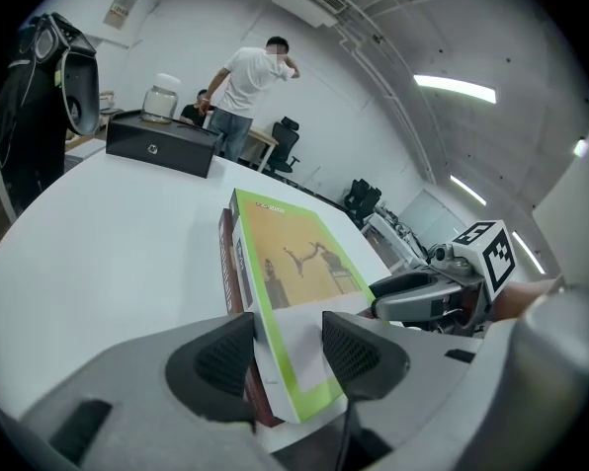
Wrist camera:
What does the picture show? A gripper reaches toward a green-bordered book on a white table, with a jar on a black box and people in the room behind.
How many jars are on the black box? There is one jar on the black box.
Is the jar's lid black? No, it's white.
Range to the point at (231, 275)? Roughly 0.4 ft
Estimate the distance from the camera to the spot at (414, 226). Roughly 14.5 ft
